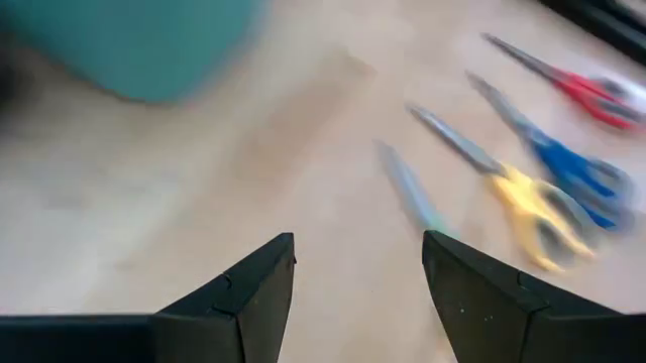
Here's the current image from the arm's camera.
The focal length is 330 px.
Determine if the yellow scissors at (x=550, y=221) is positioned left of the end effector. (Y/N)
N

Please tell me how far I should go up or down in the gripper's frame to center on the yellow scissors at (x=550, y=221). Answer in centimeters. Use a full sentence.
In the end effector's frame, the vertical correction needed to align with the yellow scissors at (x=550, y=221) is 7.0 cm down.

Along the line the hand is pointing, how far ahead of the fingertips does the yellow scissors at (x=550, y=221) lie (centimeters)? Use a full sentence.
Counting only the direction the gripper points, the yellow scissors at (x=550, y=221) is ahead of the jaw tips by 15.8 cm.

